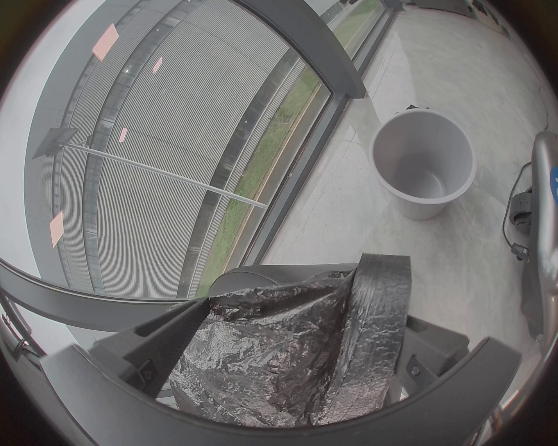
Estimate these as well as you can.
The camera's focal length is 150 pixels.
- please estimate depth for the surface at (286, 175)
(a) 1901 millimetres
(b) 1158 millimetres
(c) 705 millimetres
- c
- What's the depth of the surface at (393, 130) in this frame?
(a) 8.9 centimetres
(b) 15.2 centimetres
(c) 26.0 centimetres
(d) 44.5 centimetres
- c
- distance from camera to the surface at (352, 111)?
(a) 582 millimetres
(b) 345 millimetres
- a
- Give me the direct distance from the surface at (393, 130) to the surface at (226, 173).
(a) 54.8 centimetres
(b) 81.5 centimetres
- a
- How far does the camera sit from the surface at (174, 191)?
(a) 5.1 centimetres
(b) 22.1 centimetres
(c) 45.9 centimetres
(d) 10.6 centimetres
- c
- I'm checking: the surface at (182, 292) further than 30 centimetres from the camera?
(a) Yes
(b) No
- a
